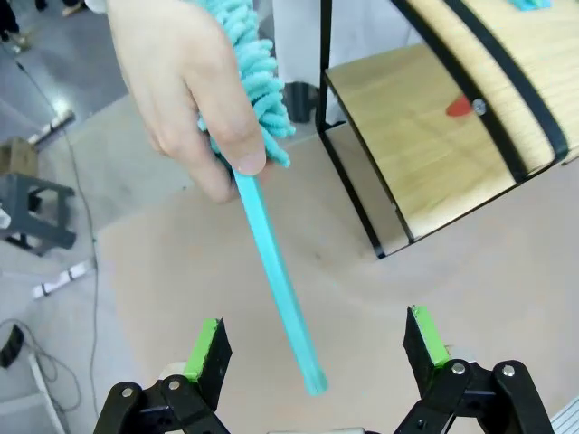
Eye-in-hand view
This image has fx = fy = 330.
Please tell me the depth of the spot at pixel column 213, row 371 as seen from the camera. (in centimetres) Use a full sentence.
Looking through the camera, the spot at pixel column 213, row 371 is about 11.1 centimetres away.
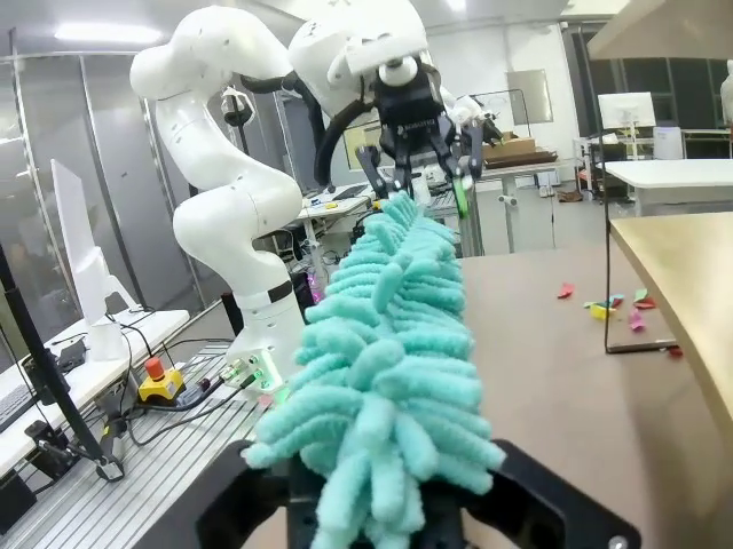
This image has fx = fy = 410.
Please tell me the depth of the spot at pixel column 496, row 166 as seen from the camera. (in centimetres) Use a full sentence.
Looking through the camera, the spot at pixel column 496, row 166 is about 202.2 centimetres away.
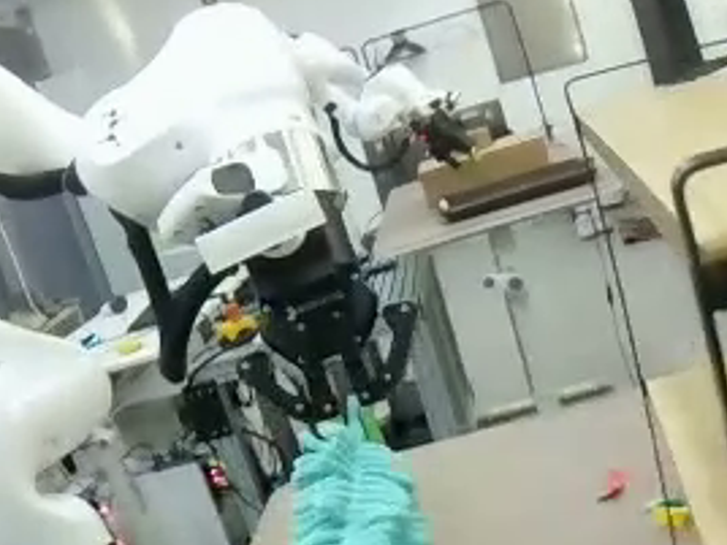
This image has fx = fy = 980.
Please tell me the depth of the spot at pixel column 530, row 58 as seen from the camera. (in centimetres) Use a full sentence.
Looking through the camera, the spot at pixel column 530, row 58 is about 600.6 centimetres away.
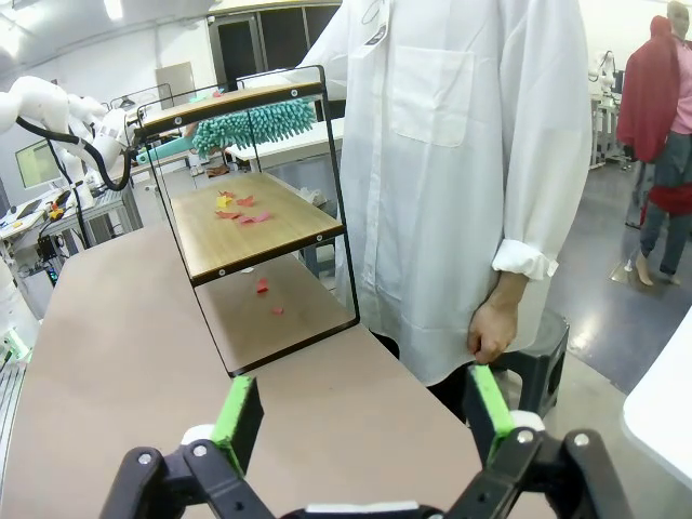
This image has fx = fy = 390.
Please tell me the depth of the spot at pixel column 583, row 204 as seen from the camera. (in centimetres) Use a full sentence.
Looking through the camera, the spot at pixel column 583, row 204 is about 270.3 centimetres away.
